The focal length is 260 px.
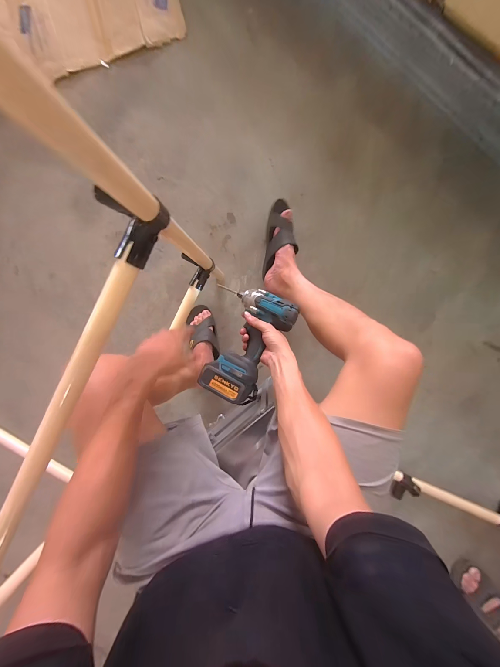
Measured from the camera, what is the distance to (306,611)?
219 mm

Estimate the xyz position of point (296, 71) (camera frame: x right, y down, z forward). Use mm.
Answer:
(147, -832, 841)

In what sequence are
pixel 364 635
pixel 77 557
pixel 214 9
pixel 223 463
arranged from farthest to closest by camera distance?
pixel 214 9
pixel 223 463
pixel 77 557
pixel 364 635

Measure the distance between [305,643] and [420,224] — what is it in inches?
37.54

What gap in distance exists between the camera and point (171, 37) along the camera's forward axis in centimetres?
82.1

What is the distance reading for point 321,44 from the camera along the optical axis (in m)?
0.780

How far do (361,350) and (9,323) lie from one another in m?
1.158

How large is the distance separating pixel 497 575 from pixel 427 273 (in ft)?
3.347

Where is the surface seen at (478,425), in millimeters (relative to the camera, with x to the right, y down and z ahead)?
(739, 299, 858)

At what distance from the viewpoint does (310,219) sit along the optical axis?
0.838 metres

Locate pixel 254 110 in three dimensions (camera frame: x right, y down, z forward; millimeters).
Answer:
(15, -726, 862)

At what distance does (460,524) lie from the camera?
877 mm

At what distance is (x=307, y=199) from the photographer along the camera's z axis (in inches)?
32.73

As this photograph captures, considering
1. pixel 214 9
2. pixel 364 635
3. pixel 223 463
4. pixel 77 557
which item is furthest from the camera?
pixel 214 9

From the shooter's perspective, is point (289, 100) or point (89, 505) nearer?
point (89, 505)

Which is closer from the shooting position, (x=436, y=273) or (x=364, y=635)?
(x=364, y=635)

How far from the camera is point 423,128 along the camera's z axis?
743 mm

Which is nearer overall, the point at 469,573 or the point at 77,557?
the point at 77,557

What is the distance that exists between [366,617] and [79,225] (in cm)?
106.0

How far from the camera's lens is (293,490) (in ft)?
1.162

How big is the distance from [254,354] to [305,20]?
38.30 inches

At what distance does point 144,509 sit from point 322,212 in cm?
86.4

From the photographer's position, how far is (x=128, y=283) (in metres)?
0.315
